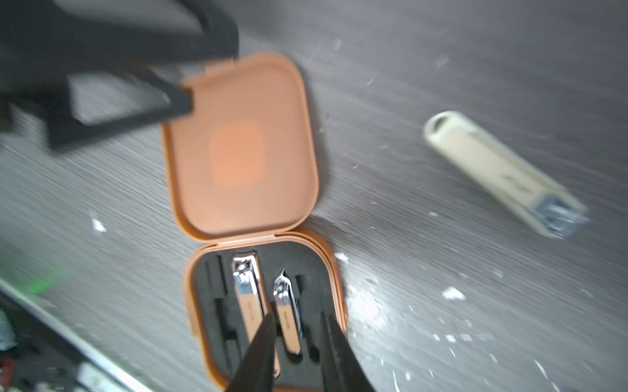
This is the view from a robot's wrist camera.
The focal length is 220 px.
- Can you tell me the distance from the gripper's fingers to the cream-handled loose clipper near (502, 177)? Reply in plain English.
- The gap is 12.3 cm.
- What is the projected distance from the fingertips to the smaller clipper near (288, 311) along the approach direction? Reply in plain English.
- That'd be 3.7 cm.
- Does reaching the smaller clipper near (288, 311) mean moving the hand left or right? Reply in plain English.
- Hmm, left.
